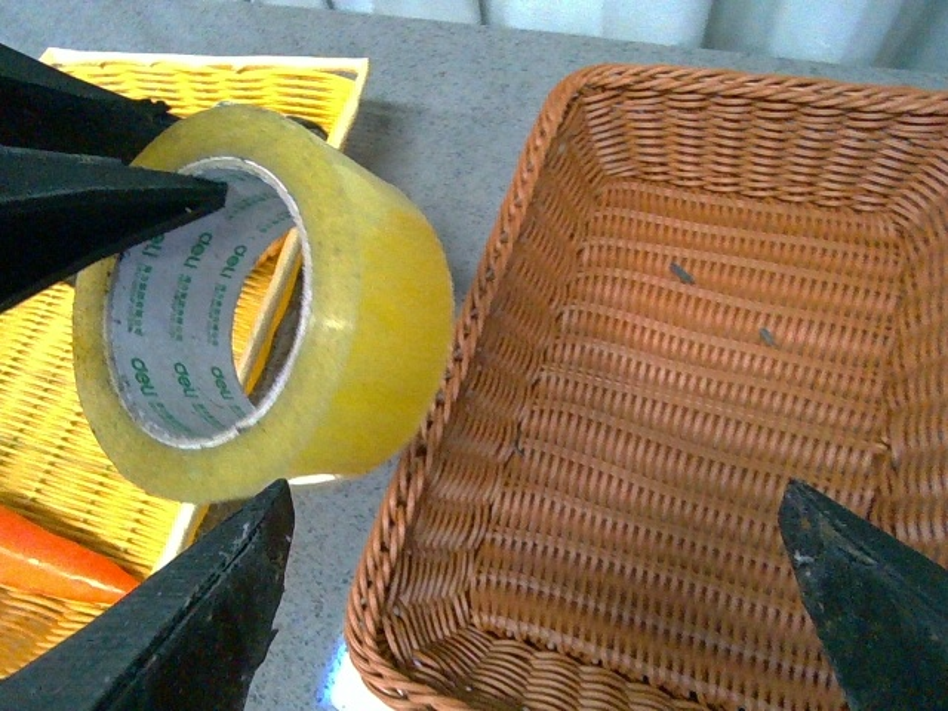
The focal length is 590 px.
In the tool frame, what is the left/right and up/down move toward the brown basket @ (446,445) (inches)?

To center the brown basket @ (446,445) on the tool axis, the gripper moves 0.9 in left and 3.9 in down.

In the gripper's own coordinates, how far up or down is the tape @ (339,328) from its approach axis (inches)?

To bring the jaws onto the tape @ (339,328) vertically in the wrist view, the gripper should travel 0.2 in up.

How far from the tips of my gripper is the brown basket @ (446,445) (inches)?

Right now, the brown basket @ (446,445) is 6.9 in from the gripper tips.

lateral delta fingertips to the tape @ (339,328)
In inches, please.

The TCP must translate sideways to align with the tape @ (339,328), by 1.6 in left.

